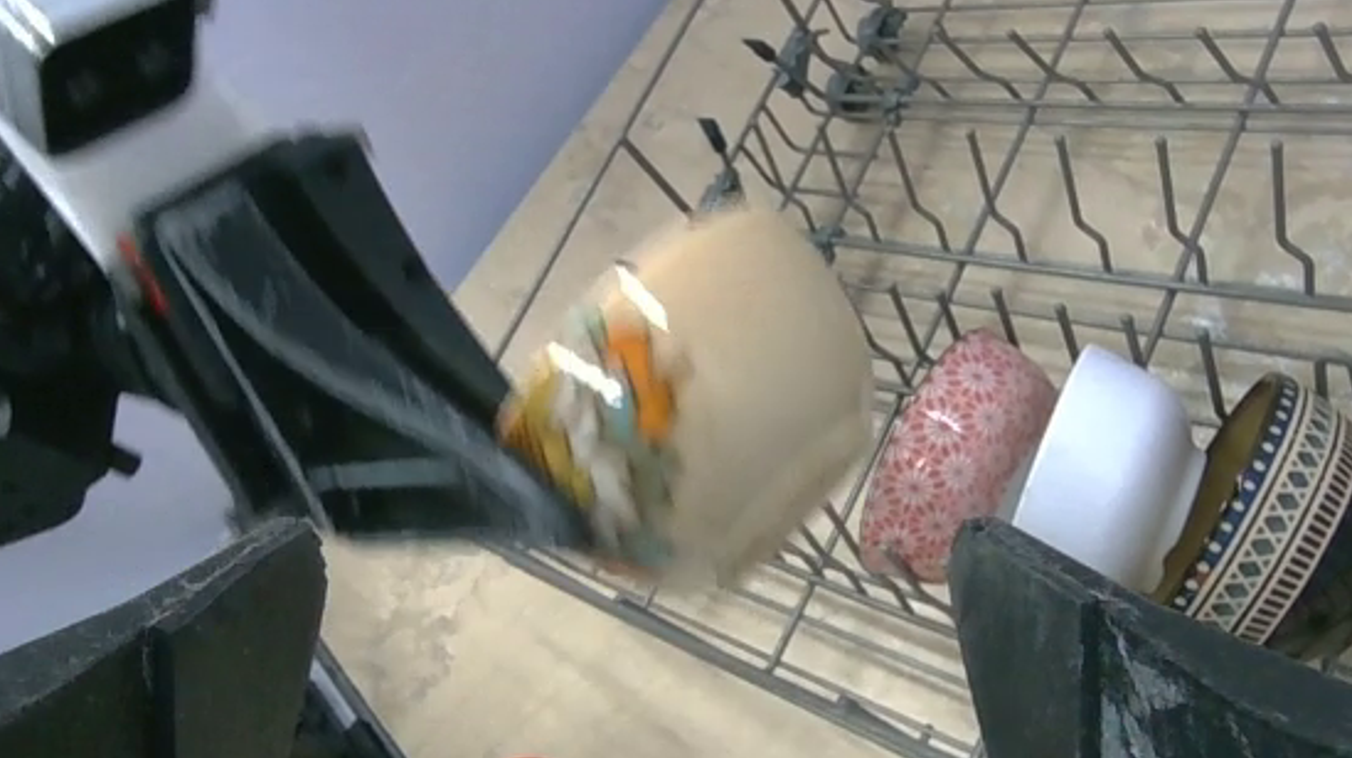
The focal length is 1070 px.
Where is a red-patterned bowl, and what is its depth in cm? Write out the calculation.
Pixel: (964, 434)
Edge pixels: (896, 574), (1011, 345)
Size in the image = √((1011 − 896)² + (574 − 345)²) = 256 px
True size ≈ 10.2 cm
Distance = focal length × true size / size in the image = 1070 × 10.2 / 256 = 42.6 cm
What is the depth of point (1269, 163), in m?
0.526
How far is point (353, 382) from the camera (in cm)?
25.8
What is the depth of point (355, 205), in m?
0.271
